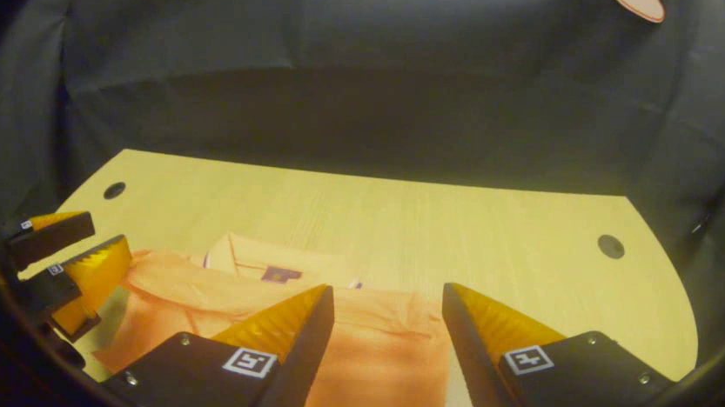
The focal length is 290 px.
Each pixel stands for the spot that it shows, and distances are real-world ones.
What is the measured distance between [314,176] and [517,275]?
31.4 centimetres

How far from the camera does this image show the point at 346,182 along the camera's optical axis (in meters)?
0.402

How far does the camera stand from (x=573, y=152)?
0.342 metres

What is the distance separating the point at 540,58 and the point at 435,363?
41.8 cm

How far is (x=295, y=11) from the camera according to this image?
0.933ft

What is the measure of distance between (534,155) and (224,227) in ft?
1.485

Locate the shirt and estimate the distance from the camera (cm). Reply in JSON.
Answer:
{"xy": [370, 364], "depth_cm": 19.5}

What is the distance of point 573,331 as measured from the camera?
0.656ft

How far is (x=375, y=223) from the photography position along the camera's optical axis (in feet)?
1.117

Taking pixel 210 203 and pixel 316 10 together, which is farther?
pixel 210 203

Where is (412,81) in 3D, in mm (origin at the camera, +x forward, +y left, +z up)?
(326, -64, 179)

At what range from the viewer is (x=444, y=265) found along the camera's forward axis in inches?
11.35

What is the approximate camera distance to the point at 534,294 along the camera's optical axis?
0.810 feet

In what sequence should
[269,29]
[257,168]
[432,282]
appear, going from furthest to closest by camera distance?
[257,168]
[269,29]
[432,282]

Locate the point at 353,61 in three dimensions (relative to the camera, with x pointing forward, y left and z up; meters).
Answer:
(0.321, 0.015, 0.209)

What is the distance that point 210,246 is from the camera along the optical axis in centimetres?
30.0

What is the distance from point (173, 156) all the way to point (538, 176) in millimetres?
655

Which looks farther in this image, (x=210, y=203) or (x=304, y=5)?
(x=210, y=203)
